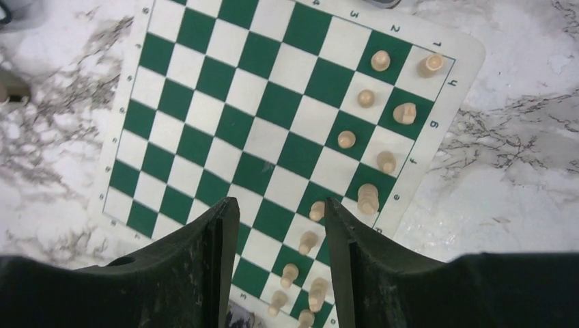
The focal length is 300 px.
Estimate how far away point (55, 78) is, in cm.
35.3
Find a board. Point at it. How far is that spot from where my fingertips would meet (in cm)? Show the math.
Where the fingertips would meet: pixel (280, 203), depth ≈ 14.9 cm
Board: pixel (246, 74), depth ≈ 29.2 cm
Ahead = object depth − fingertip depth = 29.2 − 14.9 = 14.3 cm
Right of the fingertips ≈ -3.9 cm
Down from the fingertips ≈ -10.9 cm
Straight-line distance = √(ahead² + right² + down²) = √(14.3² + (-3.9)² + (-10.9)²) = 18.4 cm
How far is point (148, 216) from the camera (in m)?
0.348
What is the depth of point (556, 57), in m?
0.231
